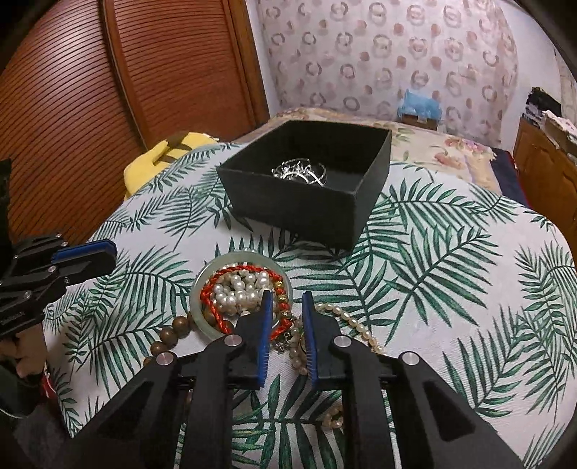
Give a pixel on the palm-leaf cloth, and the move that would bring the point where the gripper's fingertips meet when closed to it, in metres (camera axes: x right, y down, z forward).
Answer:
(433, 274), offset (0.109, -0.013, 0.012)

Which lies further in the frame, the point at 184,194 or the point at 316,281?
the point at 184,194

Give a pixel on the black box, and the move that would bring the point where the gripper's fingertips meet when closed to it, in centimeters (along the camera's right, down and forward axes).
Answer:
(299, 205), offset (0.8, -6.4, 3.1)

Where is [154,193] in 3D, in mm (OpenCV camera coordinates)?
(-220, -83, 313)

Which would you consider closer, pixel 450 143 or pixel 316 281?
pixel 316 281

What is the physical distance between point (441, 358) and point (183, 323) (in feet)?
0.58

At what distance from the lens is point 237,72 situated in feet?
3.22

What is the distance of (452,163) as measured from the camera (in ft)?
2.40

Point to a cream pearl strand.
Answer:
(346, 318)

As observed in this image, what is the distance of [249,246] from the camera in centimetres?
19.4

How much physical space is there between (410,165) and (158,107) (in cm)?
96.4

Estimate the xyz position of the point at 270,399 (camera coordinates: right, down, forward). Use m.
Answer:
(-0.010, 0.092, 0.108)

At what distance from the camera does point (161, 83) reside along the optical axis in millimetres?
648

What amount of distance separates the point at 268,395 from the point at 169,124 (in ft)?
3.41

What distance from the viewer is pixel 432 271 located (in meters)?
0.14

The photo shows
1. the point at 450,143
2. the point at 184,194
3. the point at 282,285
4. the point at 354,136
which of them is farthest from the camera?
the point at 450,143

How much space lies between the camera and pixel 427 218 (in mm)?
178

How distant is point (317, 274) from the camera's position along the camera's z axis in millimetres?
163

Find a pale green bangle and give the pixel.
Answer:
(197, 289)

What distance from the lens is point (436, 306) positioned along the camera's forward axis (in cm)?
12.4

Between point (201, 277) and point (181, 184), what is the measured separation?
22.4cm

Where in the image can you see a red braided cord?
[213, 307]
